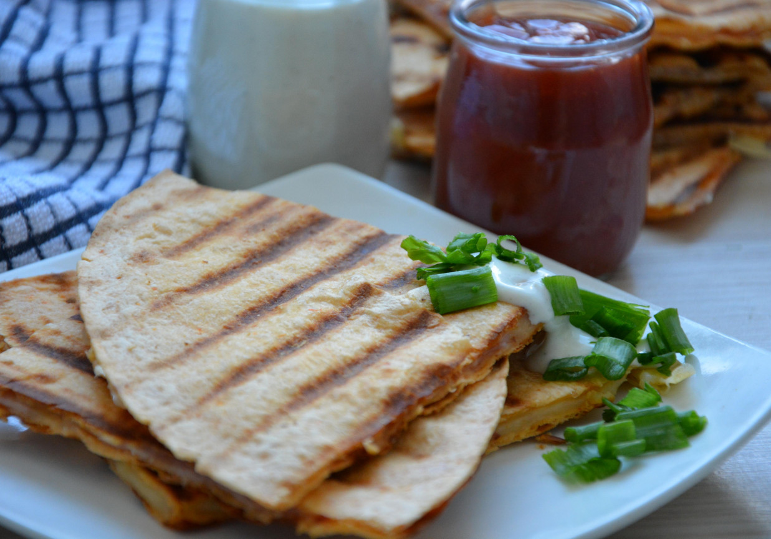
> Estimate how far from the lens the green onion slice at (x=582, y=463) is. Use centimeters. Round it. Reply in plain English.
I'd say 31cm.
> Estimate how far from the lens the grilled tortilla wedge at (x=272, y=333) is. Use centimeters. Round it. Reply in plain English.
I'd say 33cm.
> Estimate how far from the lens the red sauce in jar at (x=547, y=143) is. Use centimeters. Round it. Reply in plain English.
I'd say 39cm.
